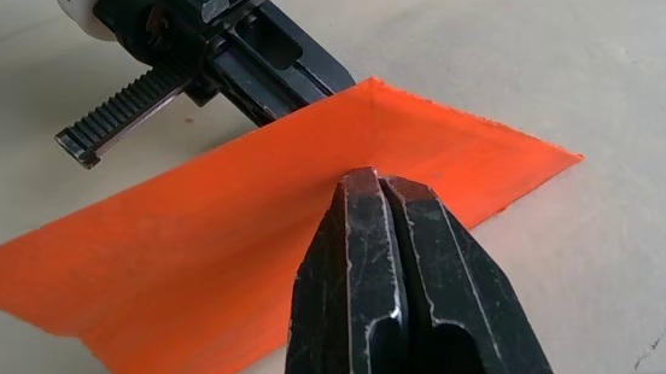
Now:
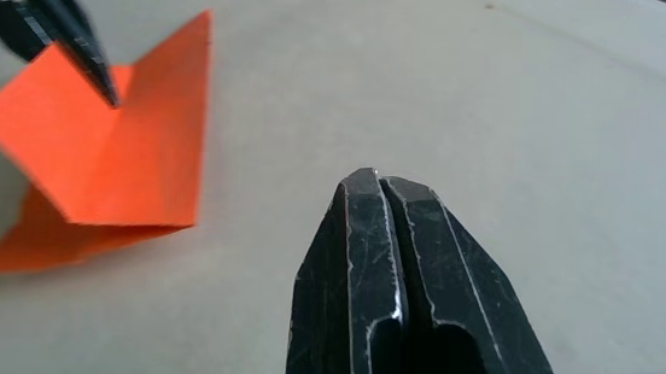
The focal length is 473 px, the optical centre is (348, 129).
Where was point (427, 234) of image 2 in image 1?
on the gripper
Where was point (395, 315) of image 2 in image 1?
on the gripper
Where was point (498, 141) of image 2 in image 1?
out of view
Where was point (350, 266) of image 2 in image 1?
on the gripper
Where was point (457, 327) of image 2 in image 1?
on the gripper
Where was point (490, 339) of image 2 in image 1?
on the gripper
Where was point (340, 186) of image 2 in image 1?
on the gripper
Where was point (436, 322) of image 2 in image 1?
on the gripper
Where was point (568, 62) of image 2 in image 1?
out of view
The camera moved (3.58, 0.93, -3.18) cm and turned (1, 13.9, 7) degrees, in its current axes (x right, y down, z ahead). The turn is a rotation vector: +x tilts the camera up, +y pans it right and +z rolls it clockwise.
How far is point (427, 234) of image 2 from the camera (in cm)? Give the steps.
Same point in image 1: it moves with the camera, so can't triangulate
Depth ≈ 7.1 cm
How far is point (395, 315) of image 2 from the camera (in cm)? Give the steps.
Same point in image 1: it moves with the camera, so can't triangulate
Depth ≈ 5.8 cm
